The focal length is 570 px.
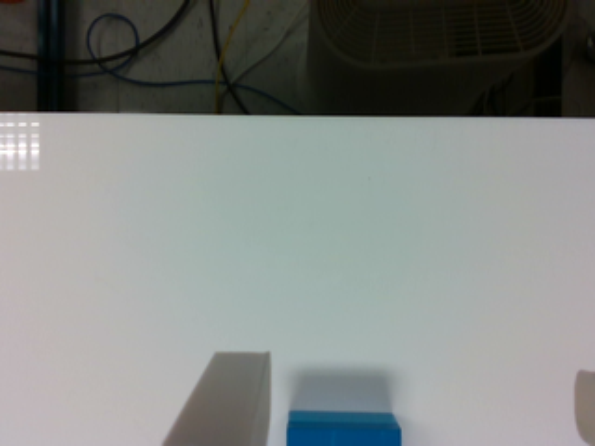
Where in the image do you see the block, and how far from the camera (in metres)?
[344, 430], 0.340 metres

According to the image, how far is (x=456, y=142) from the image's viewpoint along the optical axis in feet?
1.205

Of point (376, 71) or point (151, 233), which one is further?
point (376, 71)

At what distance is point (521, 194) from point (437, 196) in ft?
0.174

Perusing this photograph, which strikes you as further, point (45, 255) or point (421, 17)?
point (421, 17)

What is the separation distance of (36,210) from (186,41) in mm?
1019

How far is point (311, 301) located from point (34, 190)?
0.629ft

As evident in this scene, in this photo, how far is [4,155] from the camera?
1.207 ft

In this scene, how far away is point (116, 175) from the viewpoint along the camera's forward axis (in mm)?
368

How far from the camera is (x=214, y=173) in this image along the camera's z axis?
368 mm

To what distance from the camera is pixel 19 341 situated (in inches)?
14.55

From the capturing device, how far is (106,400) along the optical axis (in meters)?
0.370

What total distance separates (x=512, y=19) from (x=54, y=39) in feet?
3.212

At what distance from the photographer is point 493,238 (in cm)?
36.8

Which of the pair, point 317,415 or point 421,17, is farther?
point 421,17

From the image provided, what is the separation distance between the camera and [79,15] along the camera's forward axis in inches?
51.49

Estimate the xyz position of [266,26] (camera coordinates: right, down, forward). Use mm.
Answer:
(-72, -440, 1292)

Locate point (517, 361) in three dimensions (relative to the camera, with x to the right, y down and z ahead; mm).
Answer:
(140, 90, 369)
